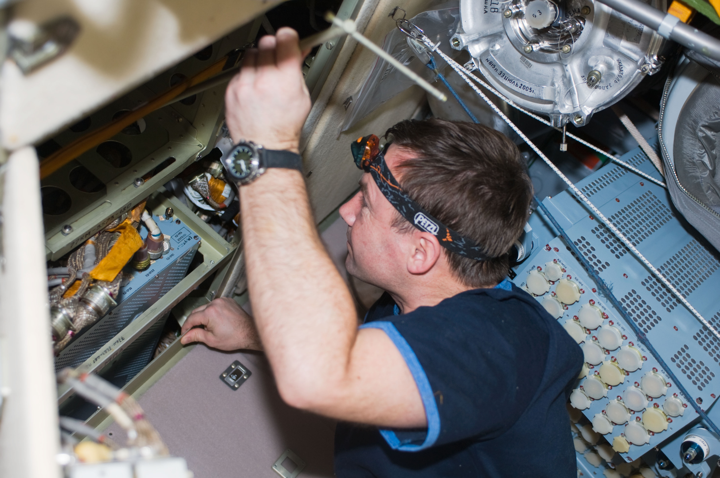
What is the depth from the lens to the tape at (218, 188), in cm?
170.0
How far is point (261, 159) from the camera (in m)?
0.87
